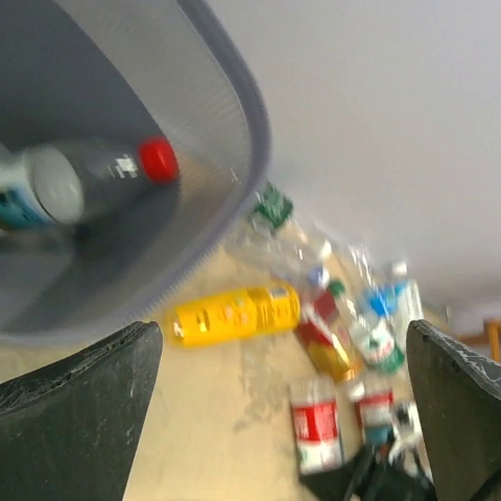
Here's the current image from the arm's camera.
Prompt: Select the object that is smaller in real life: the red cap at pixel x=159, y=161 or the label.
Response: The red cap.

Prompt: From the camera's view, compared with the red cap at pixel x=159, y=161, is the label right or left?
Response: Right.

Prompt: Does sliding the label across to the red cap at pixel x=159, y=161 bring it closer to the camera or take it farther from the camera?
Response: Closer.

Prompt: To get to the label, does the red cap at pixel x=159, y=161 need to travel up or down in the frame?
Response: Down.

